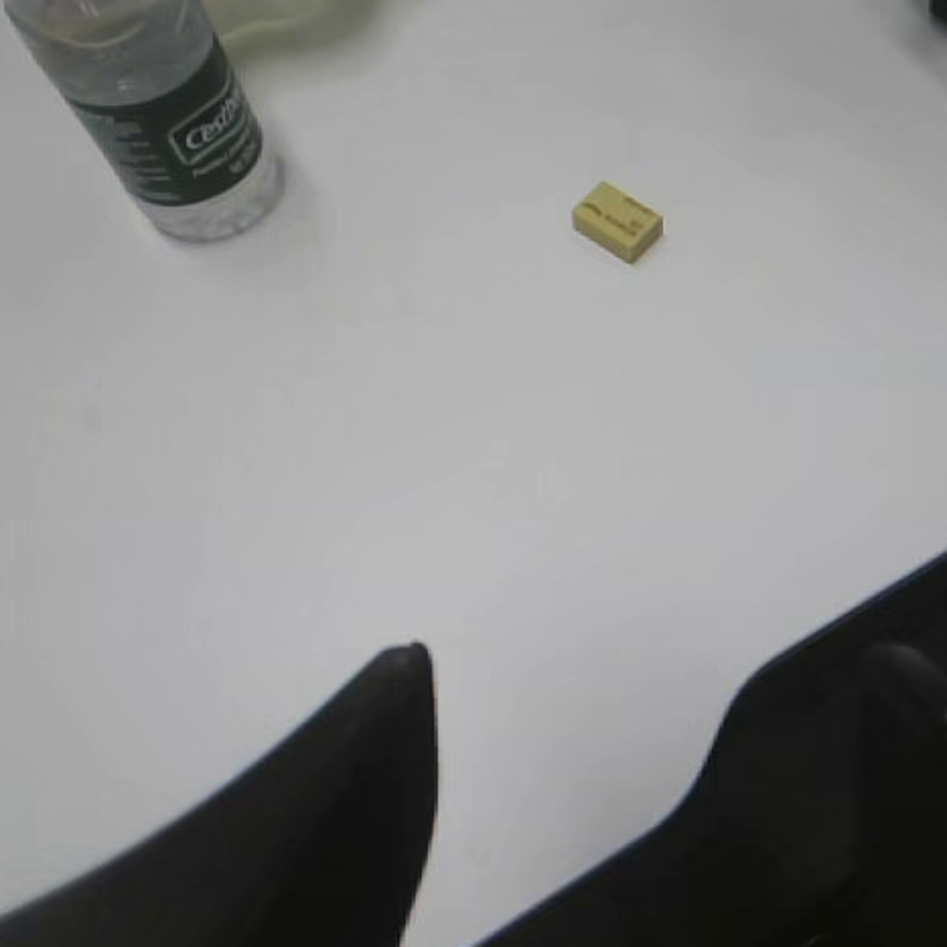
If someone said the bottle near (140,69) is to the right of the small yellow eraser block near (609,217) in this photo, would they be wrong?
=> yes
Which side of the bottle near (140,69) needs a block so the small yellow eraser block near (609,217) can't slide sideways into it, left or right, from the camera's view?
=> right
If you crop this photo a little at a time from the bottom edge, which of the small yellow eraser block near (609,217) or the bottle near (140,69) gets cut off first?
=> the small yellow eraser block
